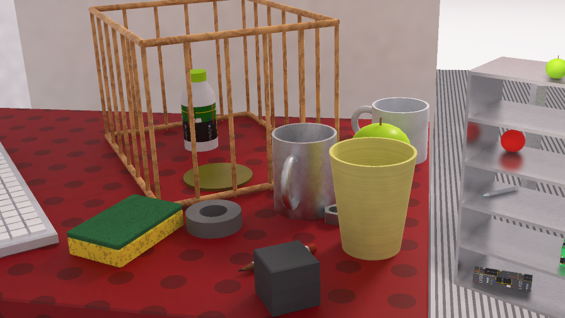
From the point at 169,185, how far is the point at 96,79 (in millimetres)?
555

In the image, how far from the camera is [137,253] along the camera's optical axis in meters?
0.711

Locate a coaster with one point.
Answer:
(218, 176)

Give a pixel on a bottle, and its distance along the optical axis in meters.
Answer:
[200, 113], 0.996 meters

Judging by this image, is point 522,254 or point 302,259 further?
point 522,254

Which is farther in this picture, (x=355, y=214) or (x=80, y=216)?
(x=80, y=216)

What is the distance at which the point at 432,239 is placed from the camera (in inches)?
102.43

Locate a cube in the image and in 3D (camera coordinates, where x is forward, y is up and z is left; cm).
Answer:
[287,277], at (59.4, -10.4, -0.4)

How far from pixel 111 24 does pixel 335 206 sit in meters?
0.367

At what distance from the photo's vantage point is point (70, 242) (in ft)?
2.350

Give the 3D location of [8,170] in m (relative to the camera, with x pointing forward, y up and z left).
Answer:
(0.921, -0.015, 0.371)

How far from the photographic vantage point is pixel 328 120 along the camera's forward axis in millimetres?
1145

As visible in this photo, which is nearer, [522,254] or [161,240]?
[161,240]

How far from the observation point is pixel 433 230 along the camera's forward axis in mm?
2671

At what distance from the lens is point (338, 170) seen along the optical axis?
2.193 feet

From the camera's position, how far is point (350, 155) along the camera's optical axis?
72.3 cm

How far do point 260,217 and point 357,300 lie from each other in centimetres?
20.4

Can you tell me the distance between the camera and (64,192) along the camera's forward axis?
887 millimetres

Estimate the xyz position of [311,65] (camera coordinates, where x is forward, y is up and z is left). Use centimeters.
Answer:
(126.7, 17.3, -5.5)

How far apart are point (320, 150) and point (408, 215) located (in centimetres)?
13.1

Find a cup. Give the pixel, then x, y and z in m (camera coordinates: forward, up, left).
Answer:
[372,194], at (0.658, -0.034, -0.087)
